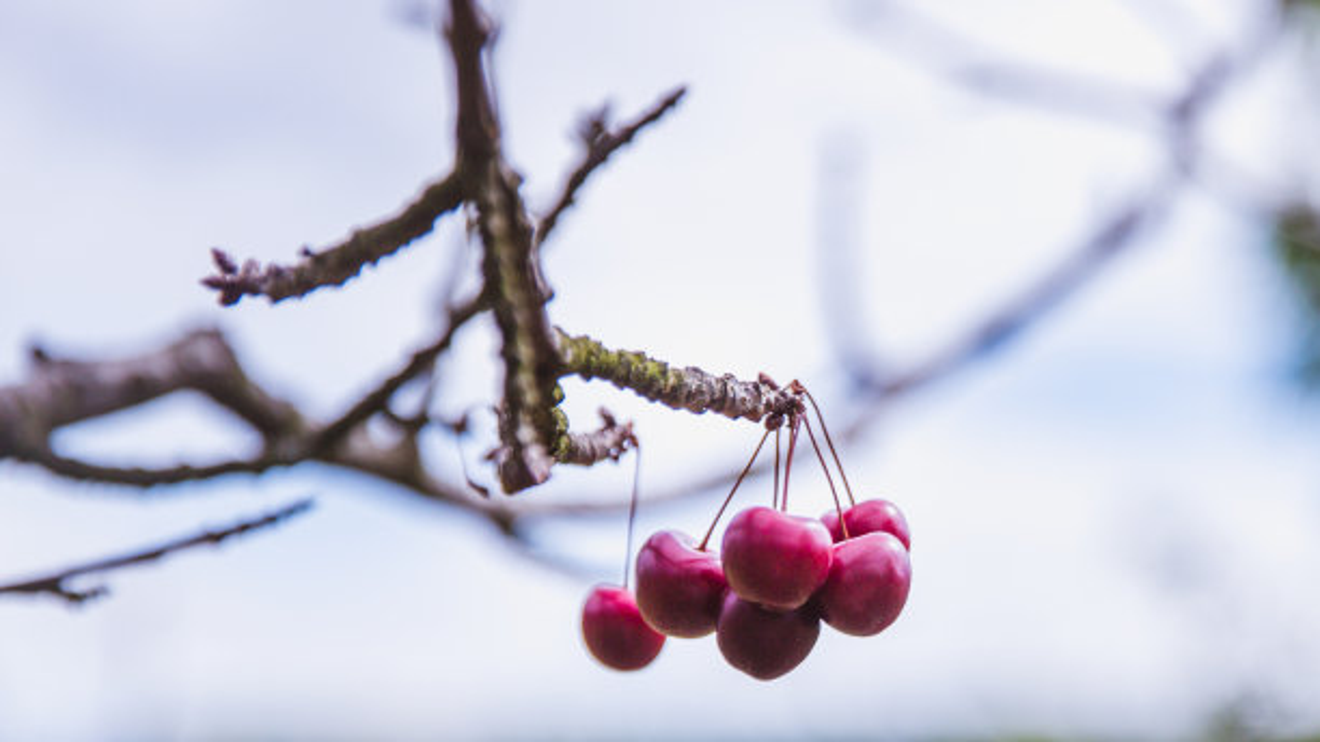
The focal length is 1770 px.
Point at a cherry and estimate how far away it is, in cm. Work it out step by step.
Location: (775, 557)
Edge pixels: (725, 542), (829, 572)
Apparent size = sqrt((829 - 725)^2 + (572 - 542)^2) = 108 px
Physical size: about 2.2 cm
Depth = focal length * physical size / apparent size = 1770 * 2.2 / 108 = 36.1 cm
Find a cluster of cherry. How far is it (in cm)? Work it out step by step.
Location: (760, 583)
Edge pixels: (583, 630), (906, 544)
Apparent size = sqrt((906 - 583)^2 + (630 - 544)^2) = 334 px
Physical size: about 7.0 cm
Depth = focal length * physical size / apparent size = 1770 * 7.0 / 334 = 37.1 cm
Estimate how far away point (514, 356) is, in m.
0.274
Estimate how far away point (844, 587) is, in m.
0.365
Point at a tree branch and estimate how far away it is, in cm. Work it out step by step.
Location: (335, 255)
Edge pixels: (221, 296), (462, 201)
Apparent size = sqrt((462 - 221)^2 + (296 - 201)^2) = 259 px
Physical size: about 4.3 cm
Depth = focal length * physical size / apparent size = 1770 * 4.3 / 259 = 29.4 cm
